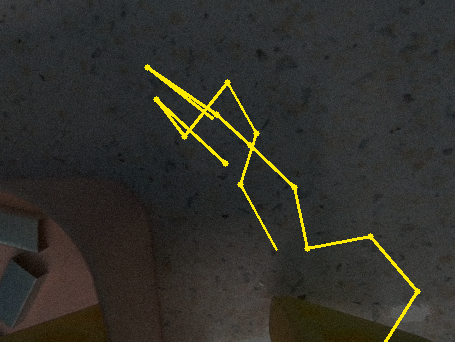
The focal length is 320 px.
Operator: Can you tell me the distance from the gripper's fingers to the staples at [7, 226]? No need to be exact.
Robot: around 3 in
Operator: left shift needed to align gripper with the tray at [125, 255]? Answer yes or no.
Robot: yes
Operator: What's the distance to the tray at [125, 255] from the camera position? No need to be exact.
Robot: around 3 in
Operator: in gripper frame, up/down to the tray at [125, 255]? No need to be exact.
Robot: up: 1 in
